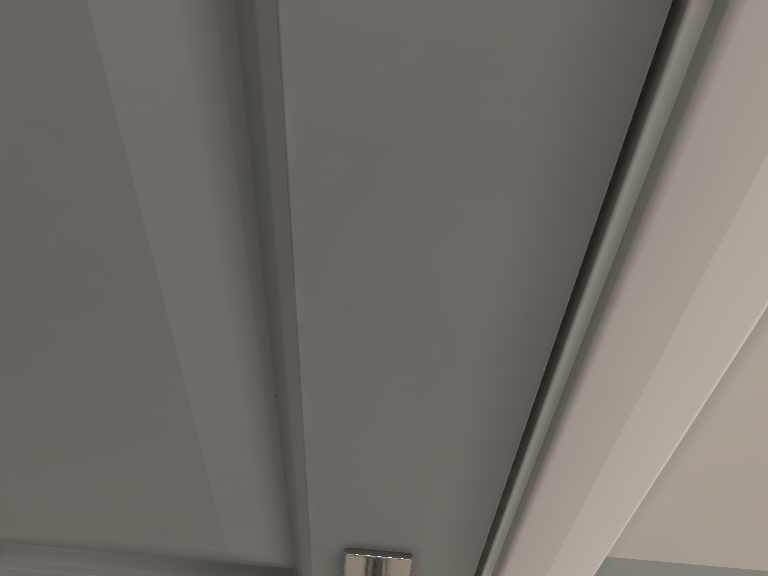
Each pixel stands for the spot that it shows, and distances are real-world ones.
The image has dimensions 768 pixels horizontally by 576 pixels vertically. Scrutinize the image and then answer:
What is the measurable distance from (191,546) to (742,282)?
0.36 metres

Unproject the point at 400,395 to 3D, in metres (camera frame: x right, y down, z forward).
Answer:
(0.007, 0.048, 0.283)

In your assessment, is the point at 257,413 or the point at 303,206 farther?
the point at 257,413

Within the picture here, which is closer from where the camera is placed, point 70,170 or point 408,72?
point 408,72

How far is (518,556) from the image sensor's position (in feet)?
1.15

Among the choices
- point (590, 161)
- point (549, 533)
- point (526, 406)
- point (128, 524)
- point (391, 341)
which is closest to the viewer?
point (590, 161)

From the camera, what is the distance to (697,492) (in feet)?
1.04

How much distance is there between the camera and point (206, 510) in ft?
1.23

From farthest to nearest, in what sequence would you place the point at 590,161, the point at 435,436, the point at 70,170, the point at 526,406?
the point at 435,436
the point at 526,406
the point at 70,170
the point at 590,161

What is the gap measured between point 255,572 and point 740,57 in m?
0.42

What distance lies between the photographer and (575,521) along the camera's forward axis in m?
0.32

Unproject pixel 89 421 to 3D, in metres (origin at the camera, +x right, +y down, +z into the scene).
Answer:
(-0.149, 0.067, 0.320)

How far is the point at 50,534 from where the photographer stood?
0.41 meters

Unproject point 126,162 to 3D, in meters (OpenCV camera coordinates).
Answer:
(-0.087, -0.042, 0.214)

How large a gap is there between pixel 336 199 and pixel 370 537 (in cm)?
24.0

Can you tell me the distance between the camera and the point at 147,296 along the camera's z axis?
0.26 m

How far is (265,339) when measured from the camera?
0.923 feet

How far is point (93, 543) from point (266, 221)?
318 mm

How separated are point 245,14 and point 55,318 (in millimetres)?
161

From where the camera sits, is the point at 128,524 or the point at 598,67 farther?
the point at 128,524

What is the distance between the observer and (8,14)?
0.599ft

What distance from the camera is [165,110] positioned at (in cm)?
20.4

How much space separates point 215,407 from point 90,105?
0.16m
